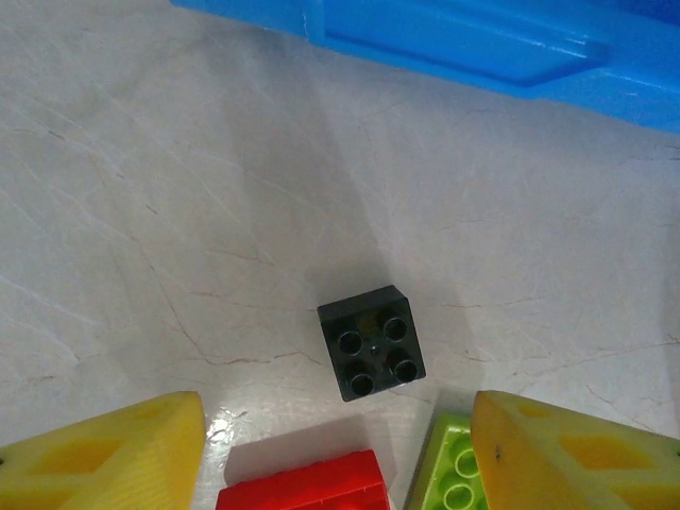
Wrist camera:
<question>In this picture, how far from the camera is the blue tray at (x=478, y=44)? [millimeters]</question>
<answer>108</answer>
<question>In this picture, how far from the camera is the small black studded cube at (x=372, y=342)? [millimeters]</question>
<answer>148</answer>
<question>In this picture, how far from the camera is the spot at (x=65, y=157)? [millimeters]</question>
<answer>142</answer>
<question>In this picture, how far from the camera is the spot at (x=113, y=408)? [millimeters]</question>
<answer>158</answer>
<question>In this picture, how far from the camera is the spot at (x=301, y=146)? [millimeters]</question>
<answer>150</answer>
<question>In this picture, how far from the camera is the spot at (x=555, y=39)? [millimeters]</question>
<answer>101</answer>
<question>Depth to the spot at (x=596, y=281), please. [millimeters]</question>
<answer>173</answer>
<question>Checking: how far is the spot at (x=651, y=338) from my camera right now? [millimeters]</question>
<answer>181</answer>
